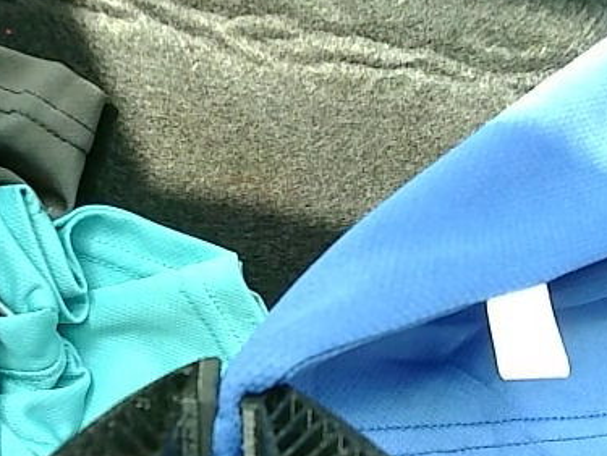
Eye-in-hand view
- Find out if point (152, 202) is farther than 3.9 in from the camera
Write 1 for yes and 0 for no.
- 1
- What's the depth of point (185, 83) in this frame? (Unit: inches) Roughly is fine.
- 9 in
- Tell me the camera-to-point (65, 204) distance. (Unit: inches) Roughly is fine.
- 8 in
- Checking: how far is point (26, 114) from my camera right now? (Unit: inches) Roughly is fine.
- 8 in
